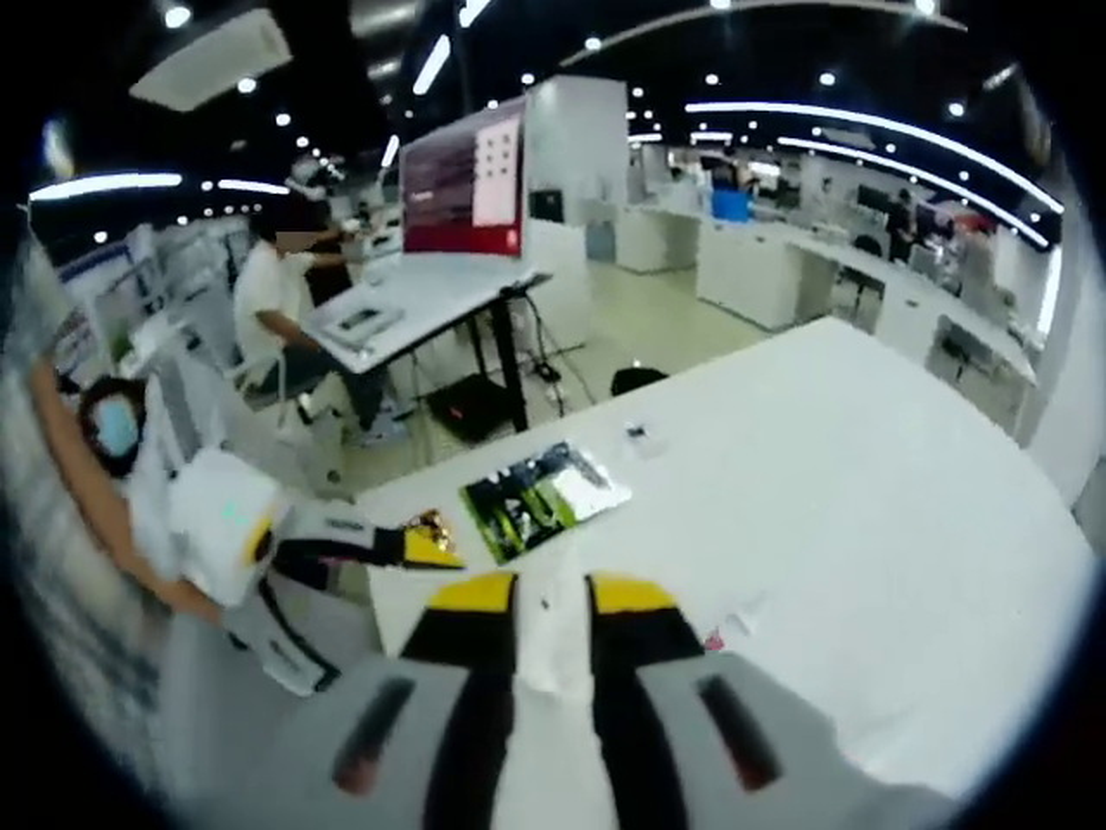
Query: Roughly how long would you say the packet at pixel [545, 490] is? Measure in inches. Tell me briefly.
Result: Approximately 6.0 inches.
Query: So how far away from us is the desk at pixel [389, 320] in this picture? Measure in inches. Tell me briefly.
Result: I'd estimate 14.5 inches.
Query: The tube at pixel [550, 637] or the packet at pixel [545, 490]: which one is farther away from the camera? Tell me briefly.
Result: The more distant is the packet.
